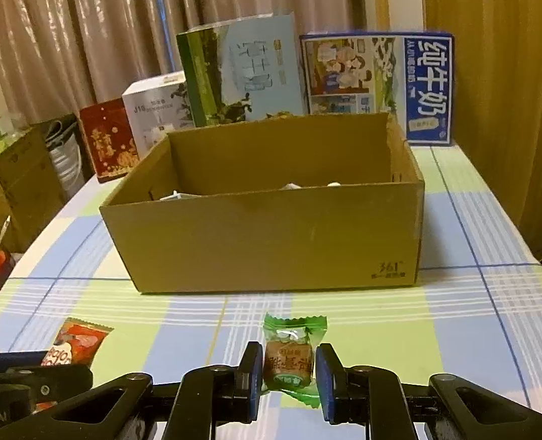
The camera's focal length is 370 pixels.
Operator: Work out which of point column 79, row 1 and point column 498, row 333 is closer to the camera.
Robot: point column 498, row 333
Operator: Is point column 289, row 208 or point column 403, row 96 the nearer one?
Robot: point column 289, row 208
Operator: Say whether point column 249, row 174 is located less than 20 centimetres from the camera that shot this. (Y/N)
Robot: N
Operator: Estimate the camera's range to point column 449, row 437. Roughly is fine. Write numbers in words.
Robot: six centimetres
Operator: Measure point column 449, row 437 to point column 49, row 304, straight line. Roughly is fine. Write numbers in words.
Robot: fifty-four centimetres
Operator: What's the z-distance of point column 49, row 304 from the camera? Roughly is fine. Write numbers in words.
Robot: forty-six centimetres
